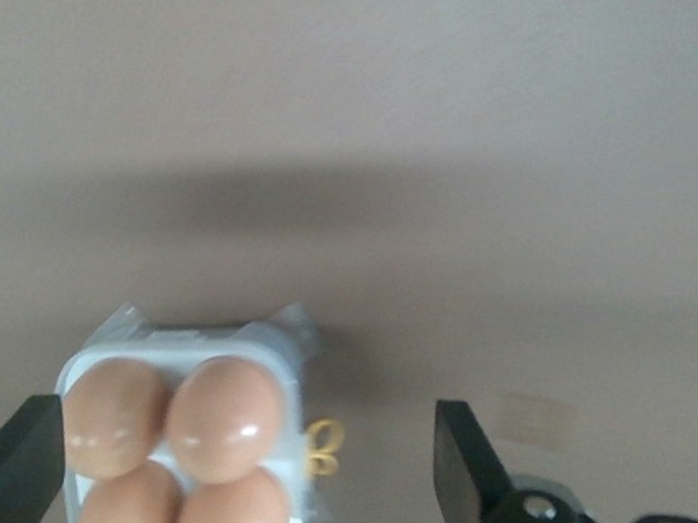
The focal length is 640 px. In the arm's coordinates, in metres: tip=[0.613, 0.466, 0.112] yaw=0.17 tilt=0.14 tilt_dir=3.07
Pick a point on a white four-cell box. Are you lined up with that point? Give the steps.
White four-cell box: at (296, 463)
Going straight down, the gripper lands at: (307, 295)
Error right in the image ≈ 0.000 m
Error up in the image ≈ -0.059 m
Image right, in the arm's axes = (cos(yaw), sin(yaw)) = (cos(0.17), sin(0.17)) = (0.986, 0.169)
Image up, in the arm's axes = (-sin(yaw), cos(yaw)) = (-0.169, 0.986)
Move = error right × image right + error up × image up = 0.000 × (0.986, 0.169) + (-0.059) × (-0.169, 0.986) = (0.010, -0.058) m
Target = tip + move = (0.613, 0.466) + (0.010, -0.058) = (0.623, 0.408) m
Distance to move = √(0.010² + (-0.058)²) = 0.059 m
Lined up (within 0.02 m)? 0.059 ≥ 0.02, so no
